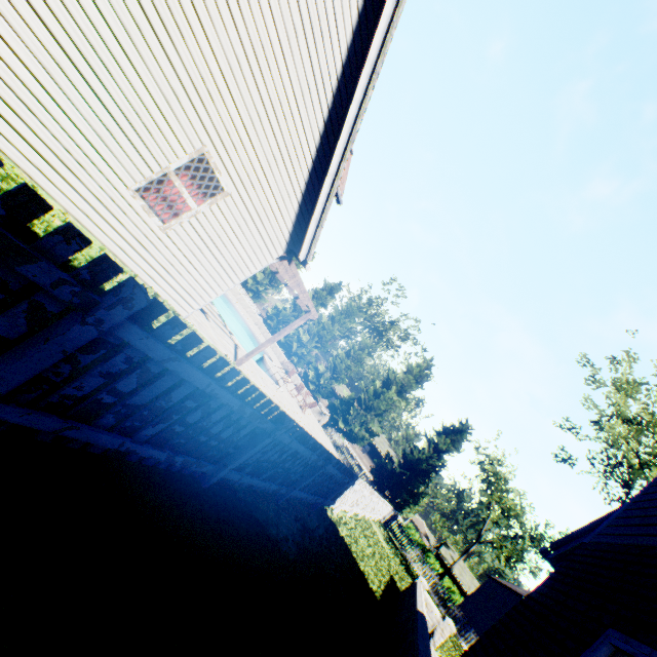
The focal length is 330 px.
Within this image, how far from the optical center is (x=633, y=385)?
61.8 feet

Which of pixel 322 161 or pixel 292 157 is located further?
pixel 322 161

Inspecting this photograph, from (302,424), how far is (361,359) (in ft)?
66.2

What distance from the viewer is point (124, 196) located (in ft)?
18.8

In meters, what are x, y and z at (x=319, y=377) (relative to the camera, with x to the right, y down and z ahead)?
(-0.97, 5.42, 36.53)

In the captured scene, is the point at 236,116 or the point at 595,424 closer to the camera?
the point at 236,116

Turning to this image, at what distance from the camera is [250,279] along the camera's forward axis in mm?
42875

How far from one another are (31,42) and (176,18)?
1.83m

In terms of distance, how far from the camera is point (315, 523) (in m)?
7.74

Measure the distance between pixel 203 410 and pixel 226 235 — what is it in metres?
5.26

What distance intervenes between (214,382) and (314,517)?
6.66m

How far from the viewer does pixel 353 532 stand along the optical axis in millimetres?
11328

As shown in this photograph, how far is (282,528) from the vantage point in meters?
5.48

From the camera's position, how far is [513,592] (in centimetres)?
2864

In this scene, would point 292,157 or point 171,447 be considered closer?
point 171,447

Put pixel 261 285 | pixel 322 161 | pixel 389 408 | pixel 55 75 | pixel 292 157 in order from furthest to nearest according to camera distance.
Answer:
pixel 261 285 > pixel 389 408 > pixel 322 161 > pixel 292 157 > pixel 55 75

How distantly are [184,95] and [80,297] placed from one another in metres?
5.15

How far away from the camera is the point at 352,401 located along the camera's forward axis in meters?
33.6

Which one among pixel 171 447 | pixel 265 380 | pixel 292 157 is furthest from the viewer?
pixel 265 380

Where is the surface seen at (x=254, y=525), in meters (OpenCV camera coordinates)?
(-1.03, 2.73, 4.56)

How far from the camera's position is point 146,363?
228 cm

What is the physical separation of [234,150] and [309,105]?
1.73 m

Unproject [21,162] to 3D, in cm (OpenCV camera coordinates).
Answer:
(-445, -240, 475)
